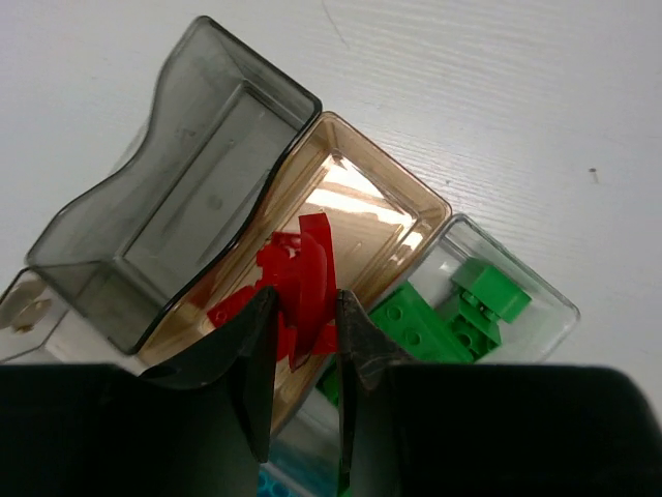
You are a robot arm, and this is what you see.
The depth of the point at (448, 55) is 9.9 in.
The camera sees the point at (455, 148) at a depth of 10.0 in.
The distance from the camera to the point at (27, 123) comes out to 10.9 in.
